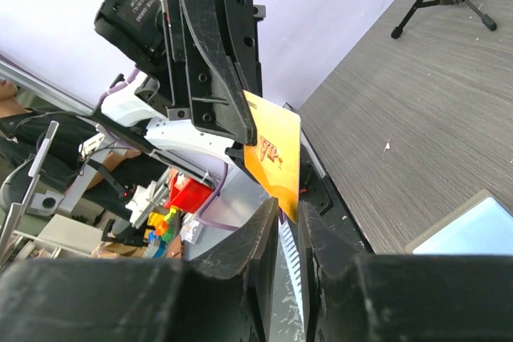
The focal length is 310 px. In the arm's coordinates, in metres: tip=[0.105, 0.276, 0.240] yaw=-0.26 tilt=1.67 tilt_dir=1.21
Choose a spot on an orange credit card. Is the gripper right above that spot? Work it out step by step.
Orange credit card: pixel (271, 158)
Spot straight below the gripper: (483, 329)
Error right in the image ≈ -0.002 m
Error up in the image ≈ 0.030 m
Image right, in the arm's axes = (cos(yaw), sin(yaw)) = (cos(-0.26), sin(-0.26)) = (0.966, -0.257)
Image up, in the arm's axes = (-sin(yaw), cos(yaw)) = (0.257, 0.966)
Move = error right · image right + error up · image up = -0.002 · (0.966, -0.257) + 0.030 · (0.257, 0.966) = (0.006, 0.029) m
New position = tip + move = (0.105, 0.276) + (0.006, 0.029) = (0.111, 0.305) m
Length of the move = √(0.006² + 0.029²) = 0.030 m
Lined up (within 0.02 m)? 0.030 ≥ 0.02, so no
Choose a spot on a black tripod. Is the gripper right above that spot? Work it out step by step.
Black tripod: pixel (488, 19)
Spot straight below the gripper: (483, 329)
Error right in the image ≈ 0.175 m
Error up in the image ≈ 0.337 m
Image right, in the arm's axes = (cos(yaw), sin(yaw)) = (cos(-0.26), sin(-0.26)) = (0.966, -0.257)
Image up, in the arm's axes = (-sin(yaw), cos(yaw)) = (0.257, 0.966)
Move = error right · image right + error up · image up = 0.175 · (0.966, -0.257) + 0.337 · (0.257, 0.966) = (0.256, 0.281) m
New position = tip + move = (0.105, 0.276) + (0.256, 0.281) = (0.361, 0.557) m
Length of the move = √(0.256² + 0.281²) = 0.380 m
Lined up (within 0.02 m)? 0.380 ≥ 0.02, so no
